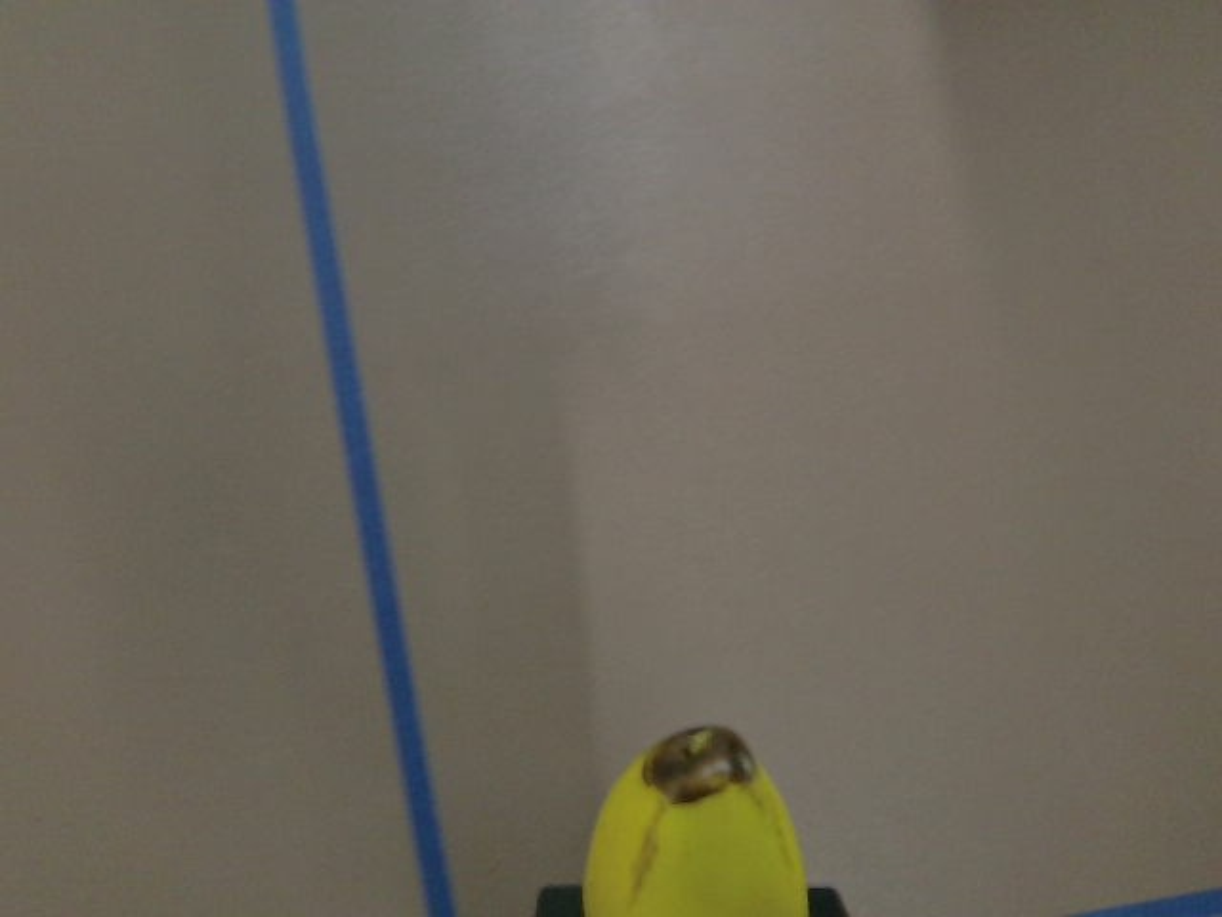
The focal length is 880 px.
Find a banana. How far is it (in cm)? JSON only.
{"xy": [694, 839], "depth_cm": 12.3}
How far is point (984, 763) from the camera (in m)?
0.322
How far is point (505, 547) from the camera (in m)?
0.318
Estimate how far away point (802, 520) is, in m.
0.321
